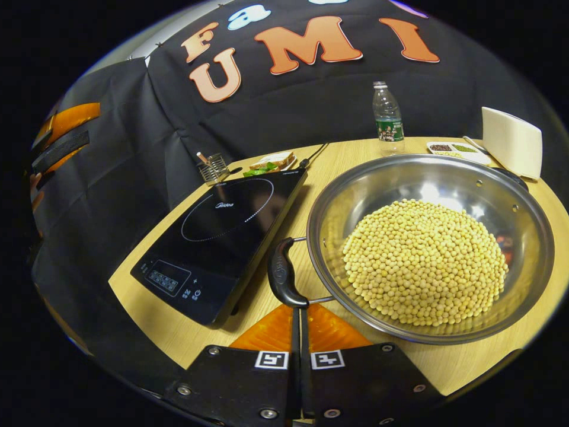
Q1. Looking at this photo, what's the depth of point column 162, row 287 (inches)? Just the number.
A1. 8.0

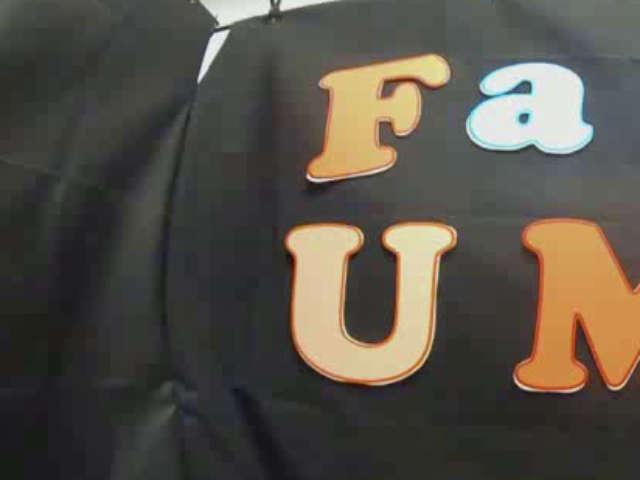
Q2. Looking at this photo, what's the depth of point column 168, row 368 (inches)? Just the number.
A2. 36.6

